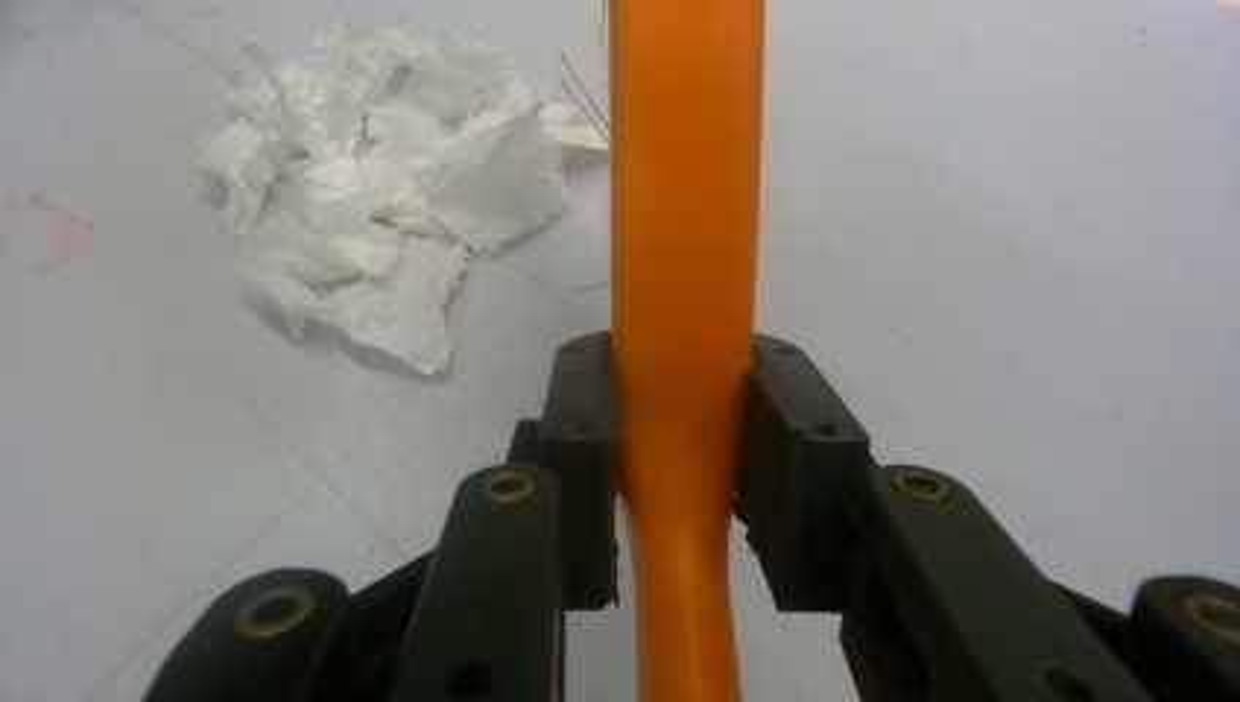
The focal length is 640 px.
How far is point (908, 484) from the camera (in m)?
0.072
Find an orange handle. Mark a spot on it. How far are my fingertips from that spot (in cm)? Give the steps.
Where the fingertips would meet: pixel (669, 387), depth ≈ 11.2 cm
Orange handle: pixel (685, 42), depth ≈ 8.4 cm
Ahead = object depth - fingertip depth = 8.4 - 11.2 = -2.8 cm
Right of the fingertips ≈ 0.0 cm
Down from the fingertips ≈ -4.7 cm
Distance = sqrt(ahead^2 + right^2 + down^2) = sqrt((-2.8)^2 + 0.0^2 + (-4.7)^2) = 5.5 cm
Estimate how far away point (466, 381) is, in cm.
20.3
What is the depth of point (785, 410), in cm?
8.1
